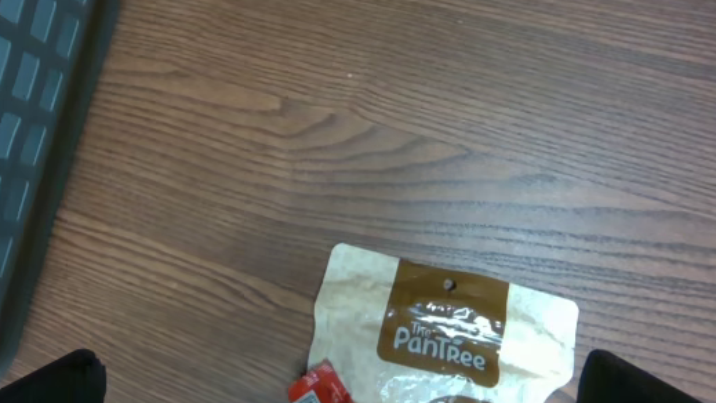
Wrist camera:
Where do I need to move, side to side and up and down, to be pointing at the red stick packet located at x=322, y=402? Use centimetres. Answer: 0.7 to the left, 14.8 down
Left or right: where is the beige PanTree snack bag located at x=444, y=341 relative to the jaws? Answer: right
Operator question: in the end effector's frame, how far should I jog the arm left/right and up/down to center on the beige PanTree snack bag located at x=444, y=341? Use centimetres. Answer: 6.7 to the right, 11.2 down
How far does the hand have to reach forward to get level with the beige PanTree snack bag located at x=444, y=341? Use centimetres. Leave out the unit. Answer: 13.7
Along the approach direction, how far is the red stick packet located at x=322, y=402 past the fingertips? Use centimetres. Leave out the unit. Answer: 12.4
